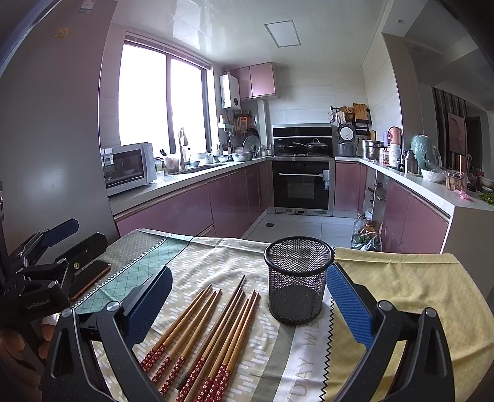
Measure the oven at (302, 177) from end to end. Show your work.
Actual size ≈ 75.7 cm
Opposite edges: (302, 214), (303, 156)
Apparent size = √((303 − 302)² + (214 − 156)²) = 58 px
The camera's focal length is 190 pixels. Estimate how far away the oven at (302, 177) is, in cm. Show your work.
Distance from the camera = focal length × actual size ÷ apparent size = 190 × 75.7 ÷ 58 = 248.0 cm
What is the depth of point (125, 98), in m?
1.104
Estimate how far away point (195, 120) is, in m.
2.120
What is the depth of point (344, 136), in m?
2.245
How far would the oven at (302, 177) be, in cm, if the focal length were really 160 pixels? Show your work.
Distance from the camera = focal length × actual size ÷ apparent size = 160 × 75.7 ÷ 58 = 208.8 cm
